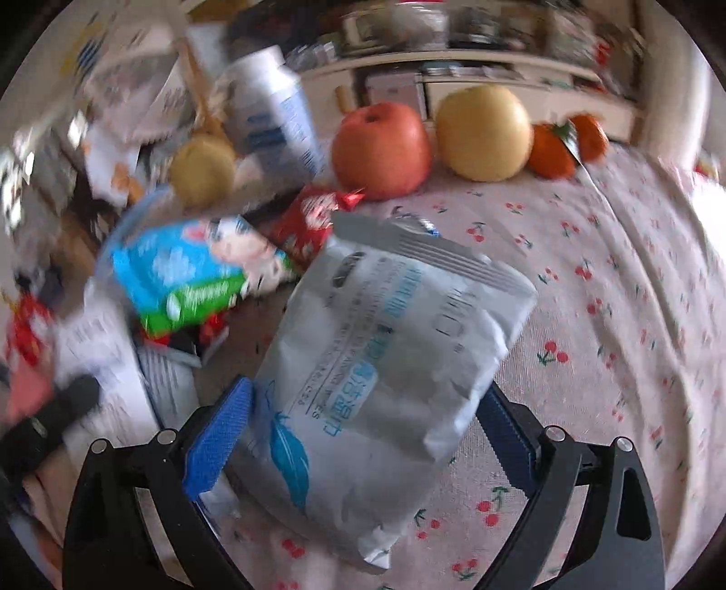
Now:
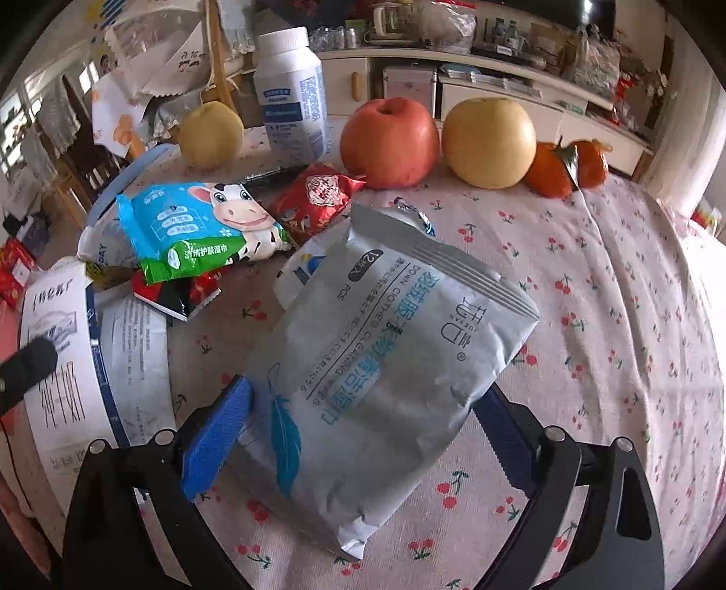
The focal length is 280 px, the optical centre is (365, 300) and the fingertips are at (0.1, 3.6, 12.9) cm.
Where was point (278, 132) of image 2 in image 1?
[268, 158]
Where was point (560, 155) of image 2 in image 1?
[557, 134]
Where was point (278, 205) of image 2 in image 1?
[277, 234]
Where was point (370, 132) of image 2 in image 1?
[358, 143]
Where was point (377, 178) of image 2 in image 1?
[374, 189]
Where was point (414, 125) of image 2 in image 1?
[402, 129]
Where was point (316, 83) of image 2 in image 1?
[295, 103]
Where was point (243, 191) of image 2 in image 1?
[239, 224]
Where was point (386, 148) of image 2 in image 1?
[377, 156]
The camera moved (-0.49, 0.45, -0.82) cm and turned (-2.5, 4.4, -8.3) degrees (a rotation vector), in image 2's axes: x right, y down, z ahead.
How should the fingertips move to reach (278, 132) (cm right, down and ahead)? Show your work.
Match in image 1: (268, 158)
Lens distortion: too large to triangulate
Depth by eye ≈ 20.8 cm
Right of the camera ≈ -7.7 cm
Down from the camera ≈ -15.0 cm
Offset = (right, down, depth) - fingertips = (-7.7, -15.0, 20.8) - (0.1, 3.6, 12.9) = (-7.8, -18.6, 7.9) cm
Between the fingers? no
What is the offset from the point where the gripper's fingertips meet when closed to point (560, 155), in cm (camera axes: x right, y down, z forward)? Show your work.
Match in image 1: (557, 134)
Lens distortion: too large to triangulate
Depth by eye ≈ 17.1 cm
Right of the camera ≈ 16.6 cm
Down from the camera ≈ -12.3 cm
Offset = (right, down, depth) - fingertips = (16.6, -12.3, 17.1) - (0.1, 3.6, 12.9) = (16.5, -15.9, 4.2) cm
Between the fingers? no
